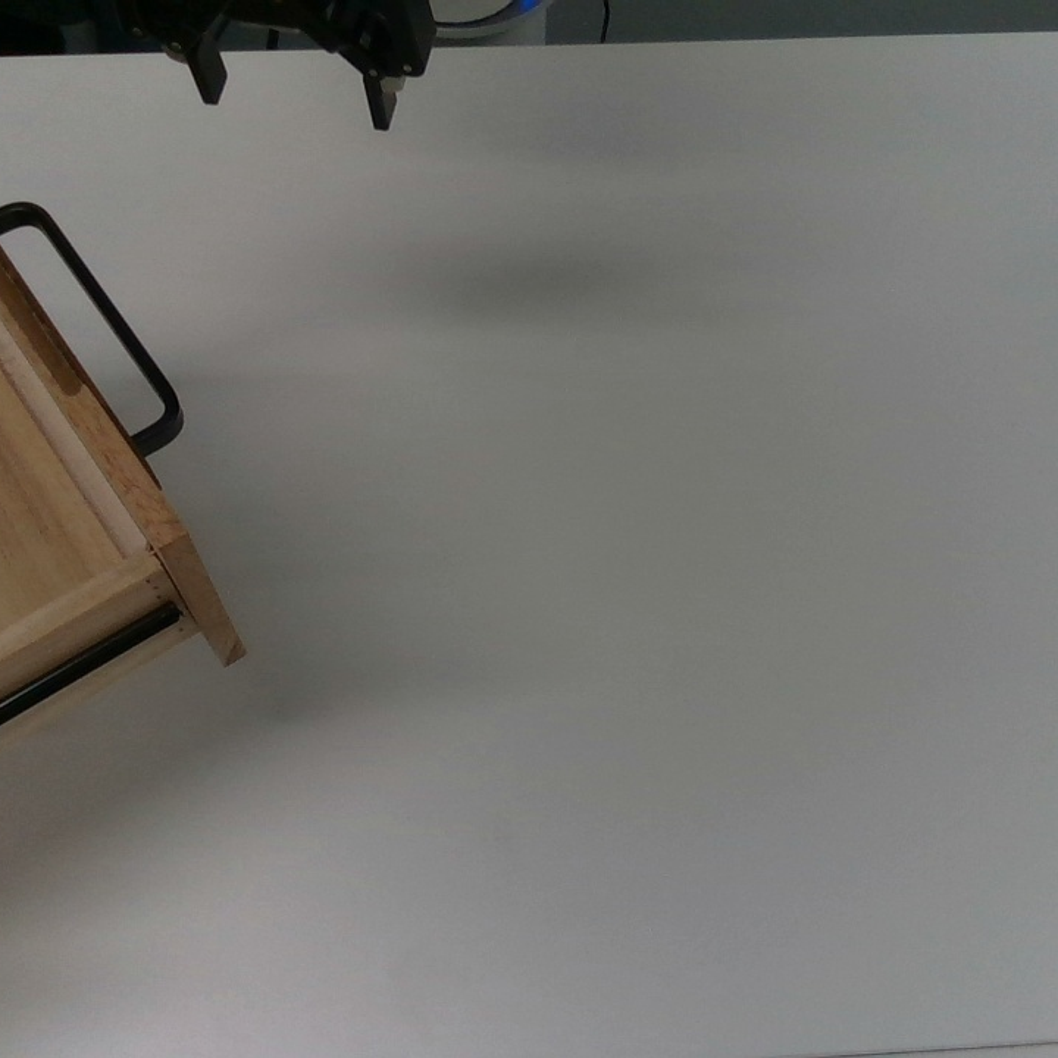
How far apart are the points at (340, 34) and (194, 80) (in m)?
0.100
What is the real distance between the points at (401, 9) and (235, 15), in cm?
8.6
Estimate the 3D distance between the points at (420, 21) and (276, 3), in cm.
6.8
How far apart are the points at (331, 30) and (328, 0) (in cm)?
1.3
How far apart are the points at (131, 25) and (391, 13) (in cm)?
13.8
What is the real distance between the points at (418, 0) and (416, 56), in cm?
2.4
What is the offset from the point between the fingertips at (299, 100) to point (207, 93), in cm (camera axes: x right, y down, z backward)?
-4.5, -0.2, 0.7
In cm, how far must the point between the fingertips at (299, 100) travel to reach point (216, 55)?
4.6
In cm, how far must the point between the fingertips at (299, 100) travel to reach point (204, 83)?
4.7
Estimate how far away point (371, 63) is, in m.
0.623
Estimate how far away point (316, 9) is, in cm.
59.8
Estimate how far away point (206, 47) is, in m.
0.656
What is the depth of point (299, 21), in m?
0.599
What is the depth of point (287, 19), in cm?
61.0
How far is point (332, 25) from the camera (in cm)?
60.4
